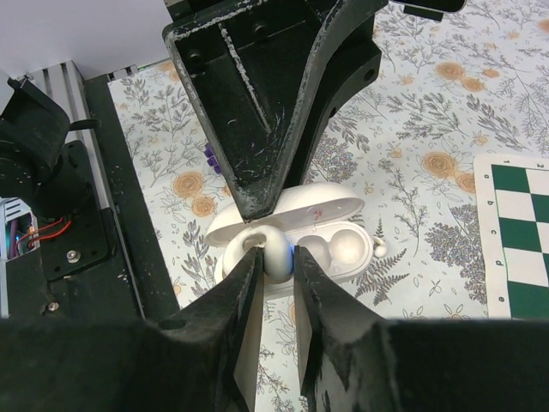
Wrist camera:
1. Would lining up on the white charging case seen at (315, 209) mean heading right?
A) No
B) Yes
B) Yes
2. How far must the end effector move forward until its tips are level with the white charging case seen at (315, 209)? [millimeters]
10mm
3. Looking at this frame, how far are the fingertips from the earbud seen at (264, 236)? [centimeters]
1.1cm
